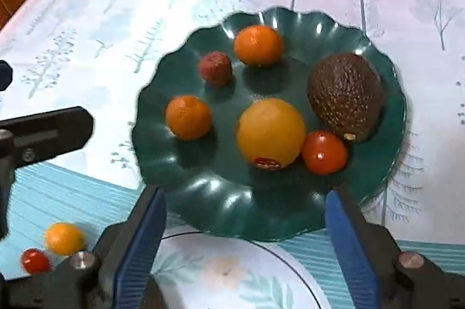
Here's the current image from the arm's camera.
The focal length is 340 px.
The dark green wavy plate @ (211,187) is how far from the avocado @ (345,90), in centimetres? Number only.
13.1

Would you mind estimating how wide the avocado is, in centimetres? Number only.
6.7

Give me the depth of the avocado. Use centimetres. Number only.
24.6

In this picture, how far from the camera is the dark green wavy plate @ (211,187), in centimetres? Number only.
27.4

